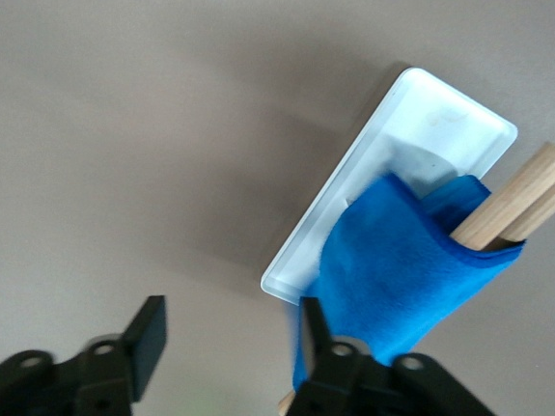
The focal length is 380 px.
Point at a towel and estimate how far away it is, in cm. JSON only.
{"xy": [395, 275], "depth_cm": 22.0}
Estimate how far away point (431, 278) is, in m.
0.204
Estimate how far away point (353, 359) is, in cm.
11.0
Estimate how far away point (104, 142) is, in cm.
31.7
